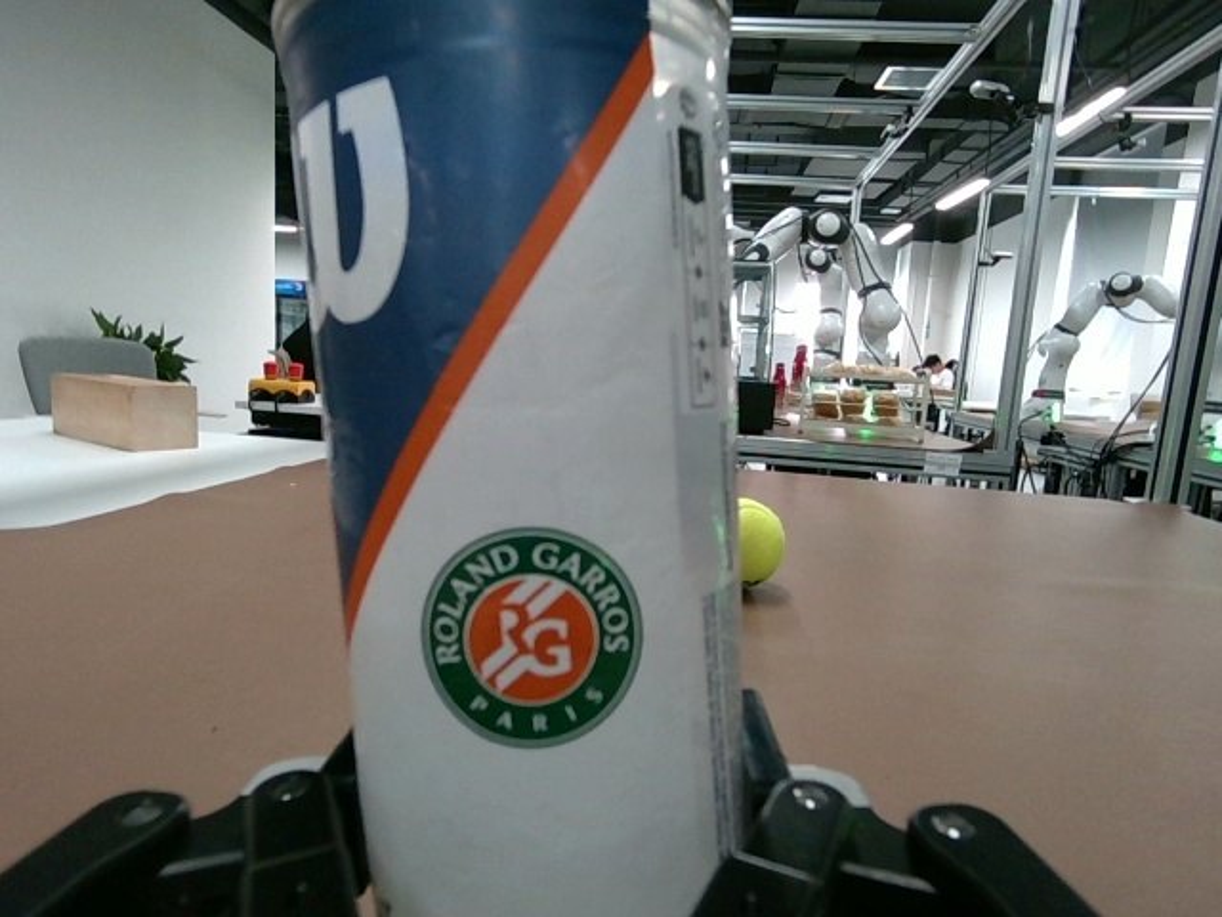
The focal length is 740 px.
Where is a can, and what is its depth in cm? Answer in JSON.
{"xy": [527, 438], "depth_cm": 9.2}
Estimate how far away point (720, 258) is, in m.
0.101
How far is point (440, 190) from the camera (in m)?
0.088
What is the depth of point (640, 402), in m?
0.094
